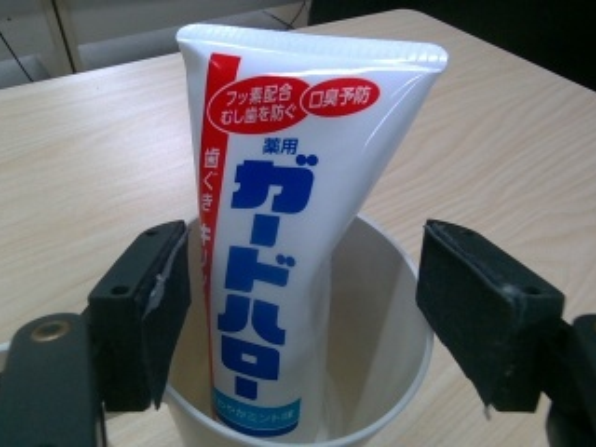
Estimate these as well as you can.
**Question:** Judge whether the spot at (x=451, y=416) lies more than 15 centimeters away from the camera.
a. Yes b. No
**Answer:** a.

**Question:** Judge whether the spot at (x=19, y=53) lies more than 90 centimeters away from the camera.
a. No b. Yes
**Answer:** b.

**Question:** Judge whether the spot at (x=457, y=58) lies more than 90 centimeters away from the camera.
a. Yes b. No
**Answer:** b.

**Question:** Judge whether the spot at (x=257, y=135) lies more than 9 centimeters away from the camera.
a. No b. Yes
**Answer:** a.

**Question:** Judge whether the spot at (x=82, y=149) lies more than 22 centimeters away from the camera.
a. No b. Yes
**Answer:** b.

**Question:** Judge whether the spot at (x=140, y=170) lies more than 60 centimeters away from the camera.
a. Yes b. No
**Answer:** b.

